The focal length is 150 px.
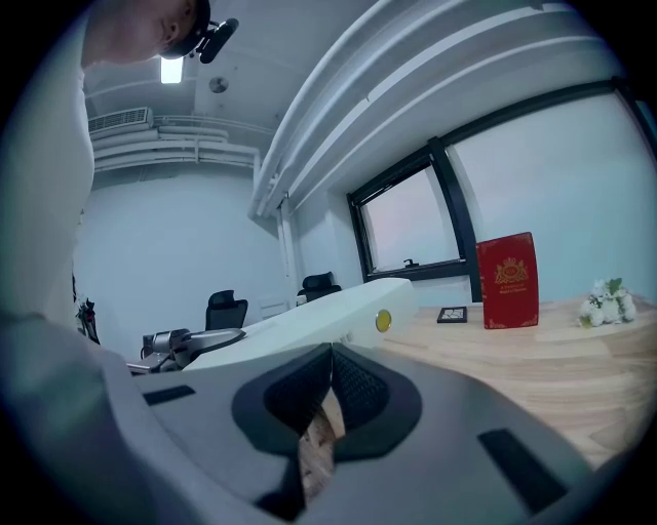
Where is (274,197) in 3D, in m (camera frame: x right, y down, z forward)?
(-0.634, -0.761, 1.623)

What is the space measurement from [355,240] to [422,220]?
2.075 feet

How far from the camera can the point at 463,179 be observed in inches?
29.46

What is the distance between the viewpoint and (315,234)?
5.304ft

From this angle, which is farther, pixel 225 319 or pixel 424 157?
pixel 225 319

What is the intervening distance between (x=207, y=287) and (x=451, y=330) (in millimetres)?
2230

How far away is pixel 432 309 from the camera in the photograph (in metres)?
0.655

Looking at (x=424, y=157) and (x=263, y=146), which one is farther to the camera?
(x=263, y=146)

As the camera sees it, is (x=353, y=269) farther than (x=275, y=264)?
No

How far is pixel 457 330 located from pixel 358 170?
1.251 m

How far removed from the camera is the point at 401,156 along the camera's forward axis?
99.1 cm

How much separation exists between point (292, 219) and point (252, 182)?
1.030m

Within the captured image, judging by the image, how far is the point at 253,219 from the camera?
202.8cm

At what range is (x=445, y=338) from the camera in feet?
1.266

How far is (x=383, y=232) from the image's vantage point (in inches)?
52.62

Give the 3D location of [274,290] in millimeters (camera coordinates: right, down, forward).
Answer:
(-761, 363, 2028)

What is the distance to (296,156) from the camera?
110.2cm
